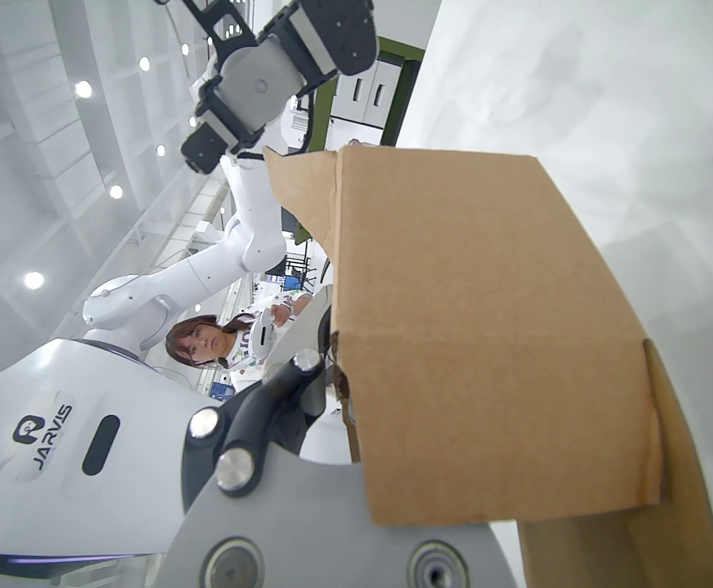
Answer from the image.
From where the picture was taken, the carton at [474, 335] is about 0.065 m away.
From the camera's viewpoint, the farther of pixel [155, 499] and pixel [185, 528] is pixel [155, 499].
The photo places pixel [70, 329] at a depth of 3.556 m.
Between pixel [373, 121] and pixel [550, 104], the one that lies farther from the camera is pixel [373, 121].
